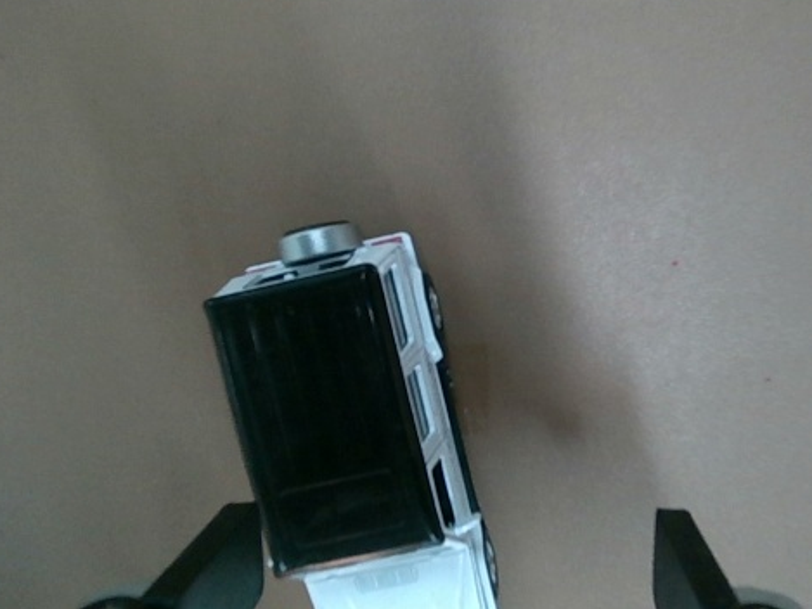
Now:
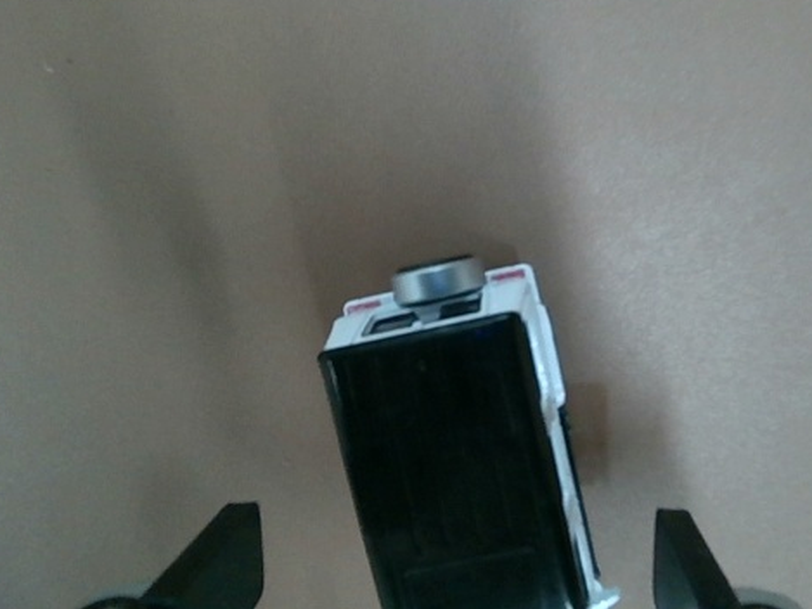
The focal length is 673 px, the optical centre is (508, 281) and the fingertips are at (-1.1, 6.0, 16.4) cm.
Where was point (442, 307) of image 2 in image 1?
[319, 265]
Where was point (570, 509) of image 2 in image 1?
[436, 442]
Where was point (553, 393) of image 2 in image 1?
[422, 343]
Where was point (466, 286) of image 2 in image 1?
[341, 247]
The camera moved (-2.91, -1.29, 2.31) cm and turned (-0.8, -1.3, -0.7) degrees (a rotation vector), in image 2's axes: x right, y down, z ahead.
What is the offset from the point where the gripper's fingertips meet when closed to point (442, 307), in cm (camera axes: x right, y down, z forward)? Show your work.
Match in image 1: (319, 265)
Lens distortion: small
With the camera's turn undone = (319, 265) rotated by (0.8, 1.3, 0.7) degrees = (336, 254)
Parallax in x = 336 - 442 = -106 px
Pixels from centre = 336 - 508 = -172 px
Depth = (focal length · move right - pixels from centre · move ahead) / parallax = (673 · (-2.91) - (-172) · 2.31) / (-106) = (-1958.43 - (-397.32)) / (-106) = -1561.11 / (-106) = 14.7 cm
Right of the camera = (x - centre x) · depth / focal length = (442 - 508) · 14.7 / 673 = -1.4 cm
Down from the camera = (y - centre y) · depth / focal length = (307 - 281) · 14.7 / 673 = 0.6 cm
Offset = (right, down, depth) - fingertips = (-1.4, 0.6, 14.7) - (-1.1, 6.0, 16.4) = (-0.3, -5.4, -1.7) cm
Between the fingers? no
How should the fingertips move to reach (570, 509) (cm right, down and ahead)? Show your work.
Match in image 1: (436, 442)
Lens distortion: small
With the camera's turn undone = (436, 442) rotated by (0.8, 1.3, 0.7) degrees = (450, 431)
Parallax in x = 450 - 570 = -120 px
Pixels from centre = 450 - 508 = -58 px
Depth = (focal length · move right - pixels from centre · move ahead) / parallax = (673 · (-2.91) - (-58) · 2.31) / (-120) = (-1958.43 - (-133.98)) / (-120) = -1824.45 / (-120) = 15.2 cm
Right of the camera = (x - centre x) · depth / focal length = (570 - 508) · 15.2 / 673 = 1.4 cm
Down from the camera = (y - centre y) · depth / focal length = (509 - 281) · 15.2 / 673 = 5.1 cm
Offset = (right, down, depth) - fingertips = (1.4, 5.1, 15.2) - (-1.1, 6.0, 16.4) = (2.5, -0.9, -1.2) cm
Between the fingers? maybe
